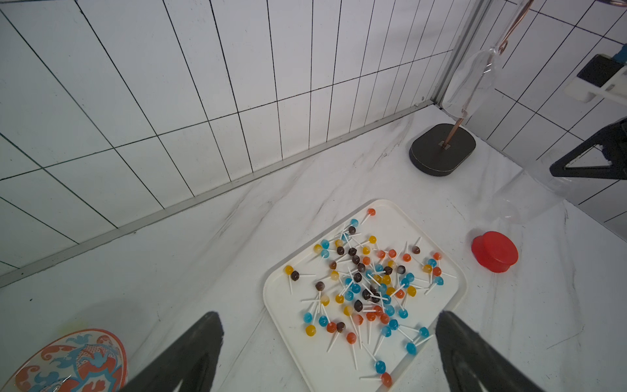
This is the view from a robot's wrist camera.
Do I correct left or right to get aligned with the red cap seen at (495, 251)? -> right
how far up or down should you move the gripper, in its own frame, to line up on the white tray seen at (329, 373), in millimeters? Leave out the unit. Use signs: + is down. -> 249
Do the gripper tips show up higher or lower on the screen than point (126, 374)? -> higher
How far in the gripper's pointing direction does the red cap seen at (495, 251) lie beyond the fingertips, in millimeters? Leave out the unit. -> 255
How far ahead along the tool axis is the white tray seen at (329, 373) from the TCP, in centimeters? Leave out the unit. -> 10.4
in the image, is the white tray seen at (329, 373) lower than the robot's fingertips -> yes
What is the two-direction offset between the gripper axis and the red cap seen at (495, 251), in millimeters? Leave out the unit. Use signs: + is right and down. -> [311, 176]
